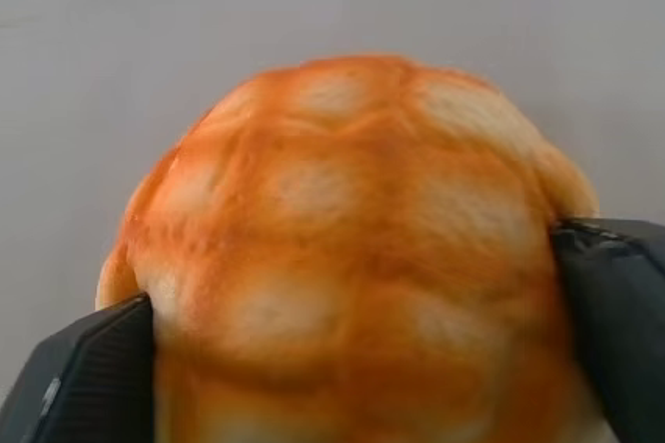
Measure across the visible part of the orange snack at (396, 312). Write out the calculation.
Real size ≈ 5.8 cm
Edges: (156, 321), (566, 307)
Size in pixels = √((566 - 156)² + (321 - 307)²) = 410 px
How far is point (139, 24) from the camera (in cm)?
19.9
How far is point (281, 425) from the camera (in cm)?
7.6
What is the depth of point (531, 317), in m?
0.082
